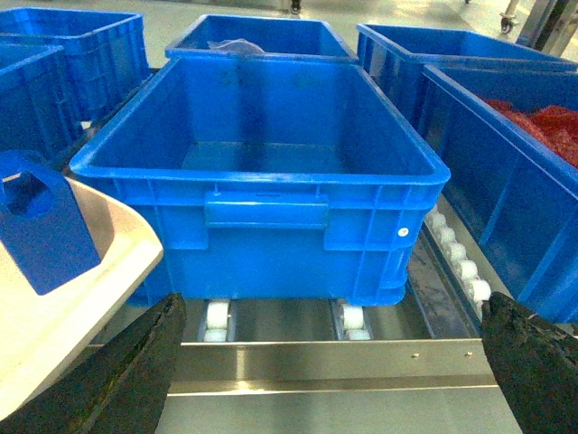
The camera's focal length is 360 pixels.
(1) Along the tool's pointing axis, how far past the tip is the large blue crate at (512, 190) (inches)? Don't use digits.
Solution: thirteen inches
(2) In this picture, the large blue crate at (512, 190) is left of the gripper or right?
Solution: right
